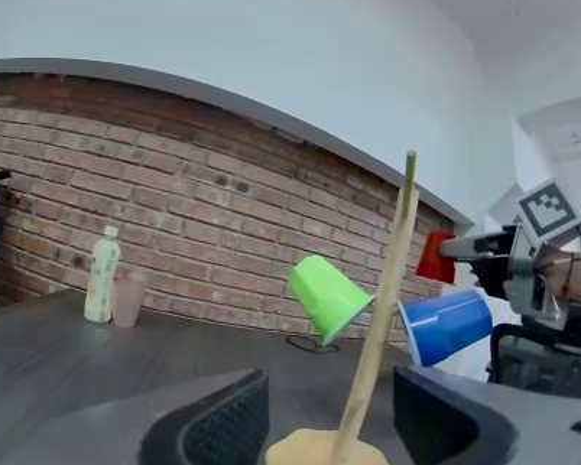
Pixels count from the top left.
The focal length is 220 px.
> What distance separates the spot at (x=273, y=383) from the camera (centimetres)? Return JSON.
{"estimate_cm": 37.3}
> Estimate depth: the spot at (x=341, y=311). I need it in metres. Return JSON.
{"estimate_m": 0.181}
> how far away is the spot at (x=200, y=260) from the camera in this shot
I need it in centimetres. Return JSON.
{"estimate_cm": 67.3}
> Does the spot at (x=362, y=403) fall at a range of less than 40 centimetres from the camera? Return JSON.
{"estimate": true}
